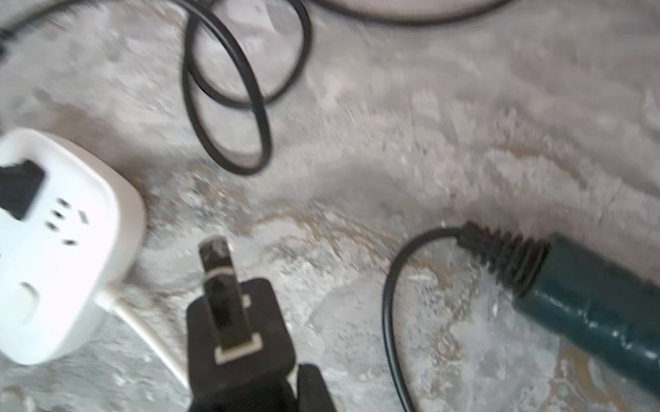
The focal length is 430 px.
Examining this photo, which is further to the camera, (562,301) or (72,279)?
(72,279)

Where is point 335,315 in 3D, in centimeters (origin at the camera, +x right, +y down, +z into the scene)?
(0.0, 4.7, 21.5)

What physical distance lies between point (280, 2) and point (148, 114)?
9.8cm

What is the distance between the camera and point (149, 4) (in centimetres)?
24.3

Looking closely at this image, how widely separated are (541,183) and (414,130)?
0.058 m

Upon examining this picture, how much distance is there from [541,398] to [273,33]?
20.1 centimetres

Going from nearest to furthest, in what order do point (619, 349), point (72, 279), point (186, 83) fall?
point (619, 349), point (72, 279), point (186, 83)

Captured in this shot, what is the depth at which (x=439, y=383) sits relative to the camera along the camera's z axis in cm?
20.8

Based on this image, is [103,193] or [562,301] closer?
[562,301]

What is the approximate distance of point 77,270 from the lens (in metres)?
0.204

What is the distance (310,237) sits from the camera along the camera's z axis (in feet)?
0.719

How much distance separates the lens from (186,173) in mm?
231

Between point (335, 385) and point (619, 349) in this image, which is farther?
point (335, 385)

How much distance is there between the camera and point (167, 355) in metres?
0.212

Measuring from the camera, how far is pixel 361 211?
0.711 feet

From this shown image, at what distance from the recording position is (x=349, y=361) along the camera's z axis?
0.699ft

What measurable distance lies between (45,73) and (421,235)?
0.819 feet

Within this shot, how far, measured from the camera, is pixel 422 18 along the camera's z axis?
0.216m

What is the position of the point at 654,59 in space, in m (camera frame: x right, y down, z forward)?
(0.138, -0.061, 0.204)

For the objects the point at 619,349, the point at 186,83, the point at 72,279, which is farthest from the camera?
the point at 186,83

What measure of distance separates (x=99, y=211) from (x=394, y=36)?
172 mm

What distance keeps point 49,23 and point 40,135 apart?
0.093 m

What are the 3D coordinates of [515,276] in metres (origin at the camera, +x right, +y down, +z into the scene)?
(0.069, 0.024, 0.183)
